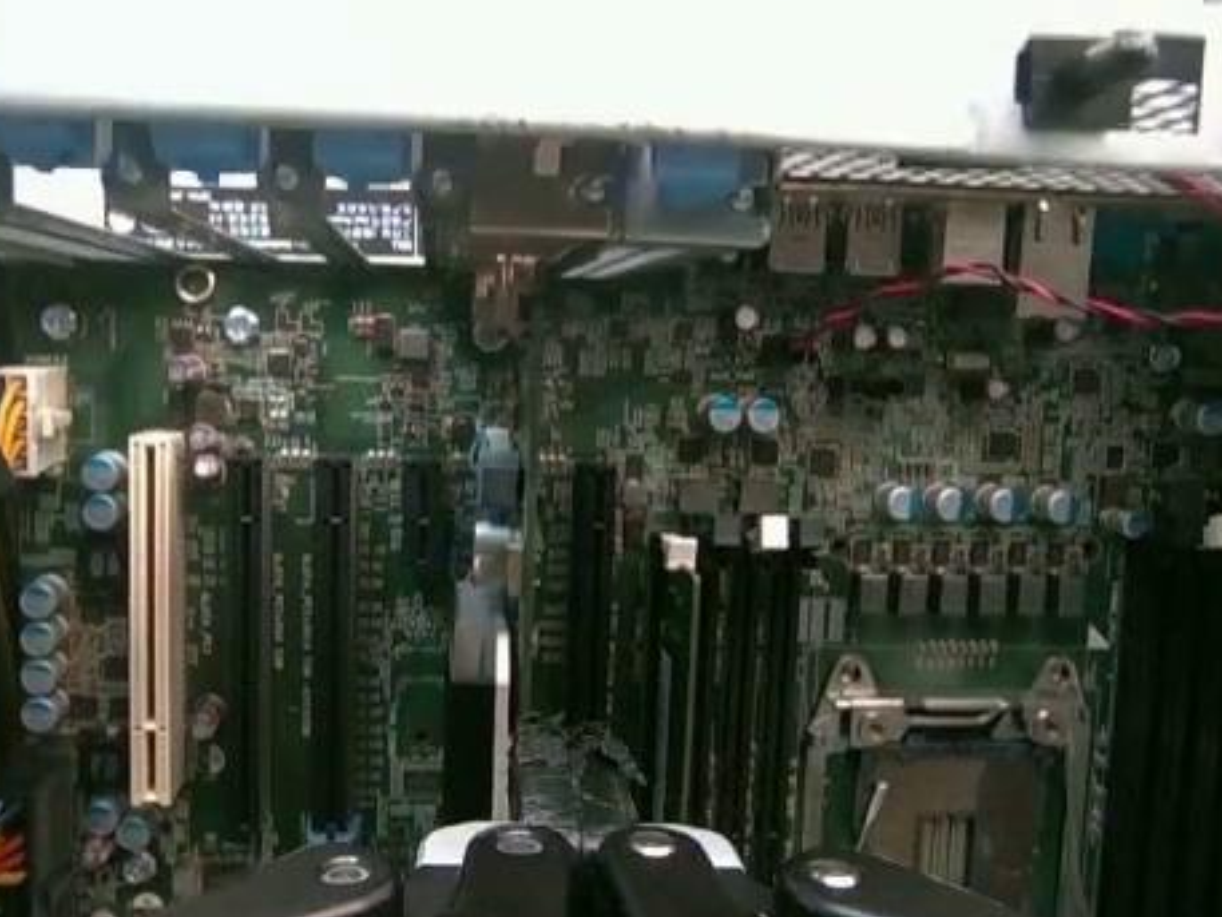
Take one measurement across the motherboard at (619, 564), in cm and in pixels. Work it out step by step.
Actual size ≈ 27.4 cm
Endpoints: (22, 564), (1119, 564)
Apparent size = 1119 - 22 = 1097 px
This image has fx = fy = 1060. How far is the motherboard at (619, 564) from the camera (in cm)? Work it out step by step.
Depth = focal length · actual size / apparent size = 1060 · 27.4 / 1097 = 26.5 cm
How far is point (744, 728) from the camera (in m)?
0.263
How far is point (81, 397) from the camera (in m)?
0.247
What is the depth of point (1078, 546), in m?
0.269
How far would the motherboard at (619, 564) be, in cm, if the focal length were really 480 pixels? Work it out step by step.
Depth = focal length · actual size / apparent size = 480 · 27.4 / 1097 = 12.0 cm
